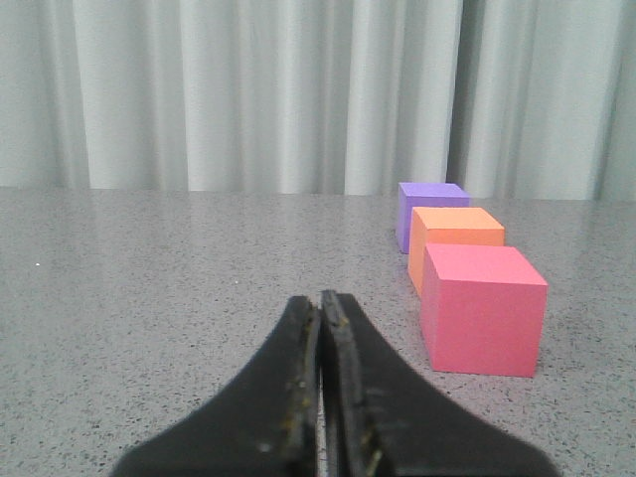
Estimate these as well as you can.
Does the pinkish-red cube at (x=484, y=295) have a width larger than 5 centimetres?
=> Yep.
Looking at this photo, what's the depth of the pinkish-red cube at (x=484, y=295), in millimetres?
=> I'd say 281 millimetres.
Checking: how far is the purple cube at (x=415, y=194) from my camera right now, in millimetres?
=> The depth is 478 millimetres.
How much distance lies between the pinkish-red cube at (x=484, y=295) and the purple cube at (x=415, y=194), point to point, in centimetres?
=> About 20.8 centimetres.
